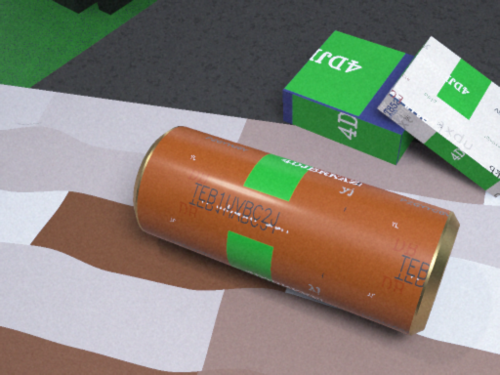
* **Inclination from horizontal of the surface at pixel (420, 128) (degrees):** 90
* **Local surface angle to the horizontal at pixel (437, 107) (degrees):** 24
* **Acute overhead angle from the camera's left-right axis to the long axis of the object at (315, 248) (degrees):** 26
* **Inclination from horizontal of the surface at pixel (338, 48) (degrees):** 0
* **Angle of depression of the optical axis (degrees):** 50
